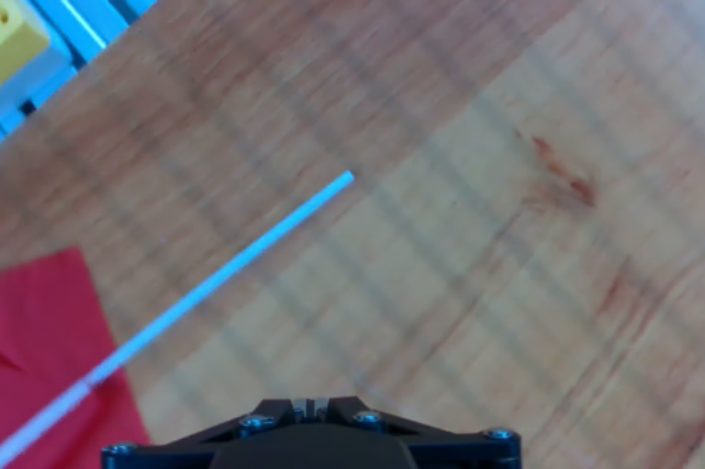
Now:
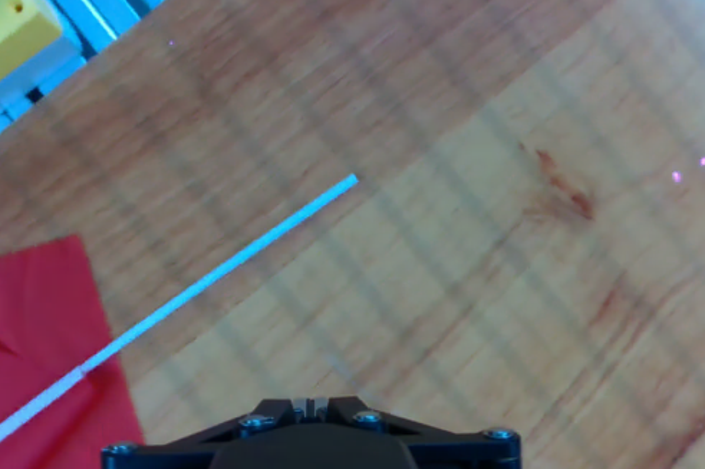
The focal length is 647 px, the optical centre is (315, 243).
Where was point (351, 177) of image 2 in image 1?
[346, 174]
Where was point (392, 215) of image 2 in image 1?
[389, 217]
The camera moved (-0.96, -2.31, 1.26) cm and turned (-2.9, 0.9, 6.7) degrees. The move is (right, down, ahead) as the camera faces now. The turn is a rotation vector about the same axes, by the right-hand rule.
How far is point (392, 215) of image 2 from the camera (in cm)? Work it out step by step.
Same point in image 1: (389, 217)
Lens distortion: small
Corrected for the turn = (389, 217) rotated by (2.9, -0.9, -6.7) degrees = (374, 176)
Disparity in y = 176 − 215 = -39 px
Pixels from centre = 176 − 243 = -67 px
Depth = (focal length × move down − pixels from centre × move ahead) ÷ disparity = (647 × (-2.31) − (-67) × 1.26) ÷ (-39) = (-1494.57 − (-84.42)) ÷ (-39) = -1410.15 ÷ (-39) = 36.2 cm
